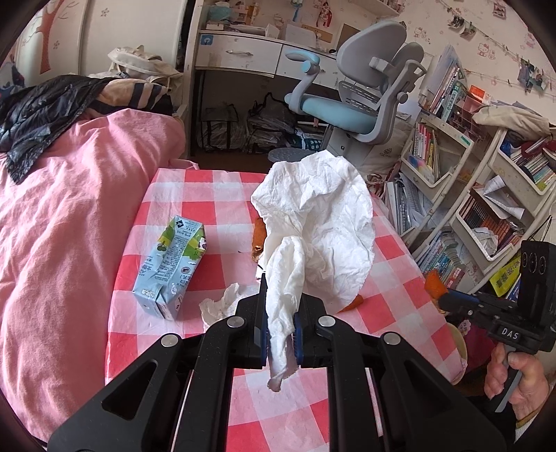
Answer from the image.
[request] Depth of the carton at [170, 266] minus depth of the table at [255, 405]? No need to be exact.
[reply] ~60 mm.
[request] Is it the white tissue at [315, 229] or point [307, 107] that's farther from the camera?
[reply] Point [307, 107].
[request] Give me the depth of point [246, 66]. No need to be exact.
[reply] ~838 mm.
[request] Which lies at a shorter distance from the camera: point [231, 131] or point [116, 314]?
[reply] Point [116, 314].
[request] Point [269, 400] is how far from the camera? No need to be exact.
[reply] ~167 mm.
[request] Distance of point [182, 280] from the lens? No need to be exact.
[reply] ~206 mm.
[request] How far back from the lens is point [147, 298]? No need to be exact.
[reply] ~170 mm.
